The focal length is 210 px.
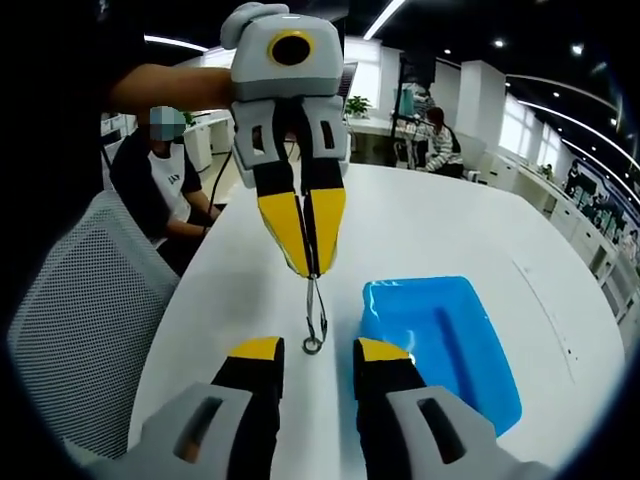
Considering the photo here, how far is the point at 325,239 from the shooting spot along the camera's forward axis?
0.371 feet

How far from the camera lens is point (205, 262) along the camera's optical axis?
0.867 ft

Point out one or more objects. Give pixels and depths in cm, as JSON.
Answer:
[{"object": "seated person", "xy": [164, 149], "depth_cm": 50.4}, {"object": "small steel washer", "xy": [311, 347], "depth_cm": 18.4}]

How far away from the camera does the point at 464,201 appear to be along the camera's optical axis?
1.610 feet

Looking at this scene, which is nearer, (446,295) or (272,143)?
(272,143)

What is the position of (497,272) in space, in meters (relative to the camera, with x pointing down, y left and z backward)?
(0.048, -0.303, -0.271)

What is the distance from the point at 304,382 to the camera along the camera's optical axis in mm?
156

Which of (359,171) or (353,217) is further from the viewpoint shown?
(359,171)

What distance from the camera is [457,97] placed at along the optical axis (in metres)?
2.841

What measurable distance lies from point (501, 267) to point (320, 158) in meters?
0.375

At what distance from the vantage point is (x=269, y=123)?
12.1cm

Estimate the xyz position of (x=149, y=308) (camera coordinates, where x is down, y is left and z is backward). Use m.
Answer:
(0.080, 0.216, -0.189)

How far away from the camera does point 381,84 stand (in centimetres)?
308.0

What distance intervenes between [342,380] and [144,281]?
25.3 cm

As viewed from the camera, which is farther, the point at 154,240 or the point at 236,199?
the point at 154,240

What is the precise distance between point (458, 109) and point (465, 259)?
4.293 m

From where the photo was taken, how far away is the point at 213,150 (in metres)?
3.494

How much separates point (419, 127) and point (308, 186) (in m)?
2.271
